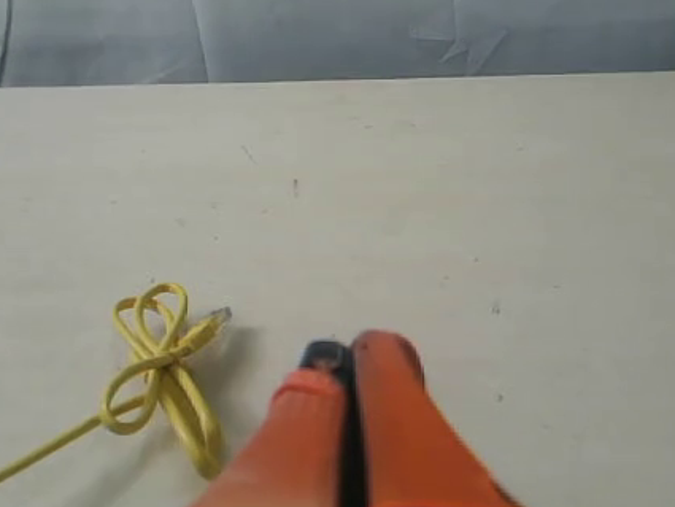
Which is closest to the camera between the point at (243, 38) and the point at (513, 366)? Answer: point at (513, 366)
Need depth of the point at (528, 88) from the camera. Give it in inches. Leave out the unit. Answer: 25.4
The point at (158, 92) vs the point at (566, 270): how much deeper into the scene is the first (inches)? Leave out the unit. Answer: 9.4
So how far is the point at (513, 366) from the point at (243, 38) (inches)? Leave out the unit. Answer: 19.2
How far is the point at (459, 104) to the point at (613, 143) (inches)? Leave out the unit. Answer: 5.1
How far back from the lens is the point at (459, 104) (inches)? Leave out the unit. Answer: 24.7
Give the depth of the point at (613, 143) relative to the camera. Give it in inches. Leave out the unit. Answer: 21.9
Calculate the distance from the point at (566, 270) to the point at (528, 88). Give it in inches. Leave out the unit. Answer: 9.9
